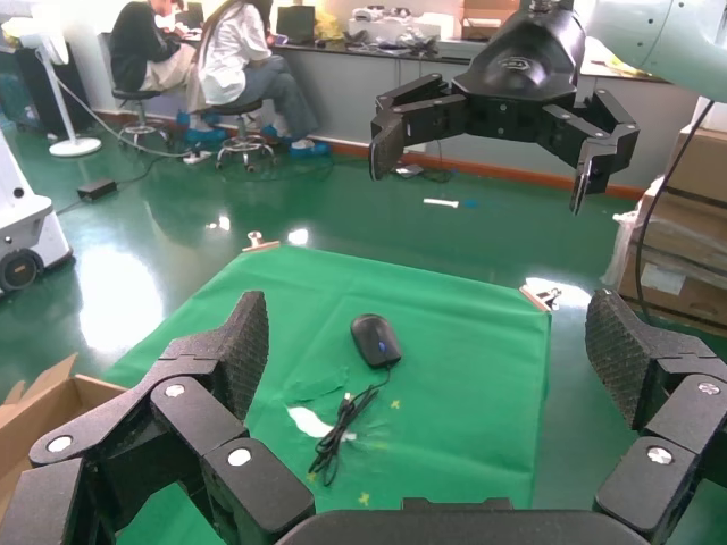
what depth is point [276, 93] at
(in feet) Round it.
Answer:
That's 10 ft.
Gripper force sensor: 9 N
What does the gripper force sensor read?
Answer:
9 N
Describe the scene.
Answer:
A gripper camera looks down on a green cloth spread over a shiny green floor, with a dark computer mouse and its bundled cable lying on it. Another black robot gripper hangs above the far side. In the background, two people sit on stools at a long counter, and cardboard boxes stand to the right.
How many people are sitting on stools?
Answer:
Two people
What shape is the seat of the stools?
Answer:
Round
